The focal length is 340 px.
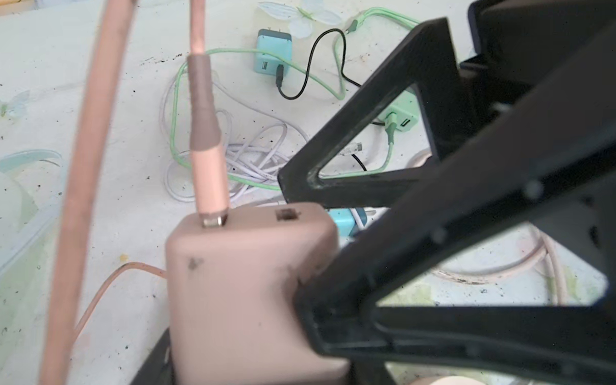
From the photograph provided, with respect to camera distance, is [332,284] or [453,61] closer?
[332,284]

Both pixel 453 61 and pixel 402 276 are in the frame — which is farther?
pixel 453 61

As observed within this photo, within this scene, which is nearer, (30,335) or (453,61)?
(453,61)

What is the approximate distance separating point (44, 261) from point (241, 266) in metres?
0.258

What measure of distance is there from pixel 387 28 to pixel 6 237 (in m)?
0.499

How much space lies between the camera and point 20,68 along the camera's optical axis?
0.308 m

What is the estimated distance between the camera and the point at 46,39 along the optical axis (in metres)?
0.331

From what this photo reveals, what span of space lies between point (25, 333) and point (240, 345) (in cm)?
24.3

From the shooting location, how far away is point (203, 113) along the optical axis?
78 millimetres

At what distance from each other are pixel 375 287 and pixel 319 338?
0.053 feet

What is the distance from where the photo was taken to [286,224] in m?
0.078

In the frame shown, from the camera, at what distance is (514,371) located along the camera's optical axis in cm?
7.8

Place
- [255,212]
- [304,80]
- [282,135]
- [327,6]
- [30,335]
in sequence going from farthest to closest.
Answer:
1. [327,6]
2. [304,80]
3. [282,135]
4. [30,335]
5. [255,212]

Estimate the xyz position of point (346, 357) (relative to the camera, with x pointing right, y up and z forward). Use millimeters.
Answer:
(7, -32, 79)

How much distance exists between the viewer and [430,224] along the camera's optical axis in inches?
2.55

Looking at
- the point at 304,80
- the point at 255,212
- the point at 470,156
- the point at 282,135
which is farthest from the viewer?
the point at 304,80

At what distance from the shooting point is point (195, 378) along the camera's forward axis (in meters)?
0.078

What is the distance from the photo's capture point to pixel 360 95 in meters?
0.121

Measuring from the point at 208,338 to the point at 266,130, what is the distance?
296 millimetres

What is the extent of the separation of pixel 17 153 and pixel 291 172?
0.956 feet

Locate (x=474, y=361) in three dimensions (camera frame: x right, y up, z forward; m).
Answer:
(0.033, -0.031, 0.078)

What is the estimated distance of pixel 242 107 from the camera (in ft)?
1.190

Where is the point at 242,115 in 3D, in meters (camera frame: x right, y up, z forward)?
(-0.072, 0.079, 0.358)
